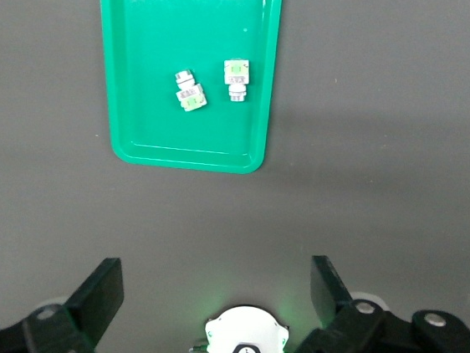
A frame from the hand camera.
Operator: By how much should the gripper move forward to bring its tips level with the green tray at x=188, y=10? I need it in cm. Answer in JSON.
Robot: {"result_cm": 35.5}
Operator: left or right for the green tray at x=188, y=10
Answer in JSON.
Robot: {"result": "left"}
